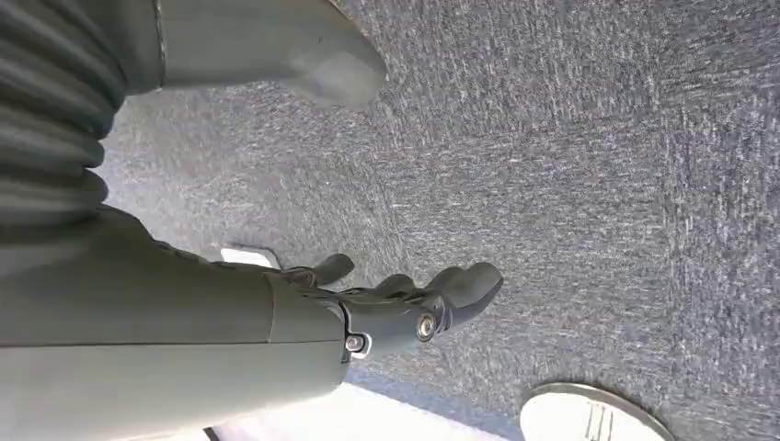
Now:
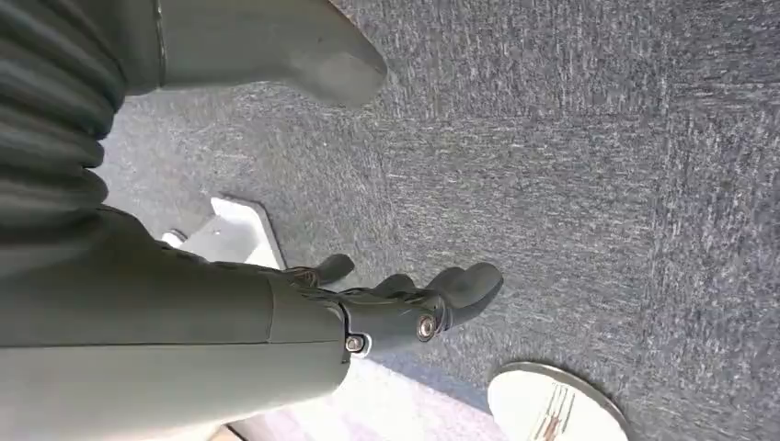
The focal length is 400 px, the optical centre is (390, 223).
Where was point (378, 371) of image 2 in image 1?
[404, 408]
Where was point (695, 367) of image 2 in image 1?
[736, 368]
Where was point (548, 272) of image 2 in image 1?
[565, 284]
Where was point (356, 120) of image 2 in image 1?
[355, 156]
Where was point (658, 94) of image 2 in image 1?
[646, 92]
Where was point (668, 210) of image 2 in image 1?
[677, 206]
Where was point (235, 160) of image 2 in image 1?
[241, 209]
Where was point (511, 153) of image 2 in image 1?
[511, 169]
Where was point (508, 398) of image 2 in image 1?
[543, 424]
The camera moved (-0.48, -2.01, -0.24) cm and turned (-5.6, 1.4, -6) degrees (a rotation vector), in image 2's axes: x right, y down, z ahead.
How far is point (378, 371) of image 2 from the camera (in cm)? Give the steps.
In image 1: (404, 408)
Lens distortion: small
With the camera's turn undone = (404, 408) rotated by (5.6, -1.4, 6) degrees = (377, 362)
Shift in y = 362 - 371 = -9 px, too small to triangulate
Estimated depth ≈ 137.1 cm
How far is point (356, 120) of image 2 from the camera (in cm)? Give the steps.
In image 1: (355, 156)
Lens distortion: small
With the camera's turn undone = (355, 156) rotated by (5.6, -1.4, 6) degrees = (354, 111)
Shift in y = 111 - 120 = -9 px, too small to triangulate
Estimated depth ≈ 88.8 cm
